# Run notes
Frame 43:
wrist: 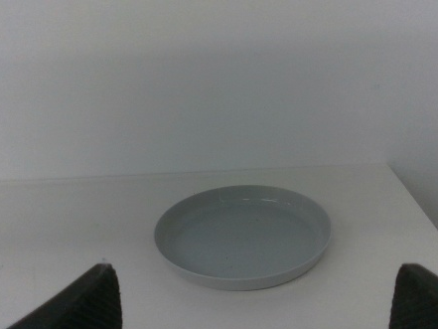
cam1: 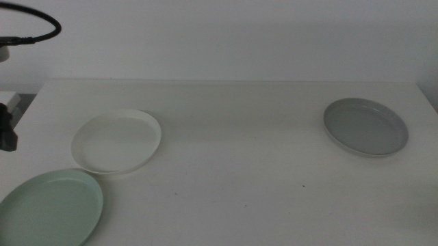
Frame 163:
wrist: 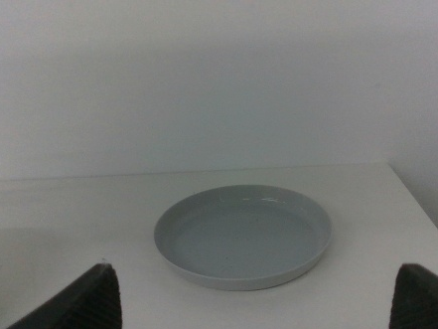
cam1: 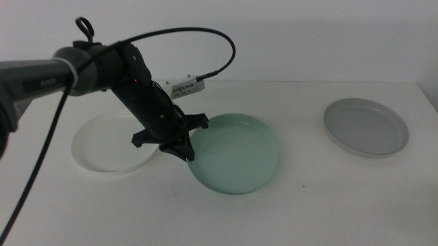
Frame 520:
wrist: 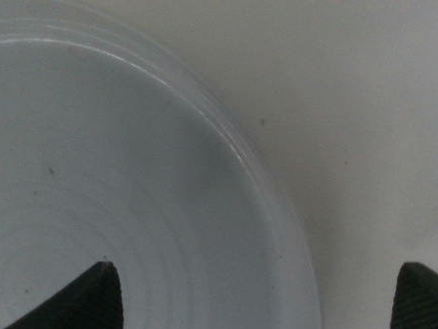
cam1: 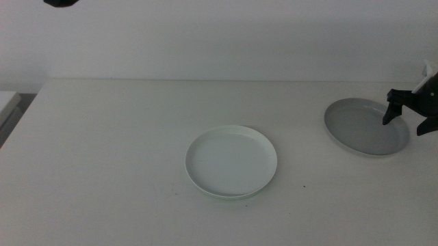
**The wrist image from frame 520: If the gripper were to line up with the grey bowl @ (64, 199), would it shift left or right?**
Left!

